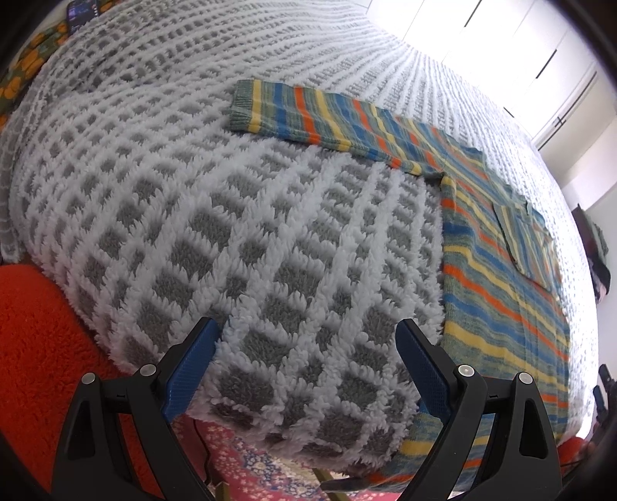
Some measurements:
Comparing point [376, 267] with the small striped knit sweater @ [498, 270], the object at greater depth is the small striped knit sweater @ [498, 270].
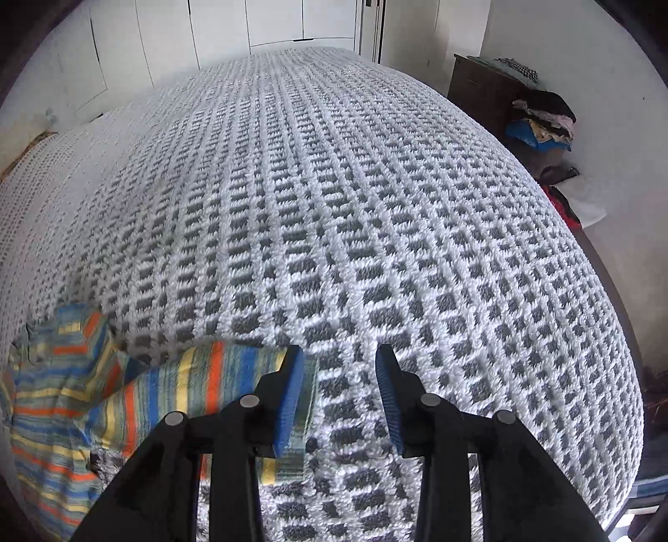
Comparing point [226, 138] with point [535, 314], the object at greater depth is point [226, 138].
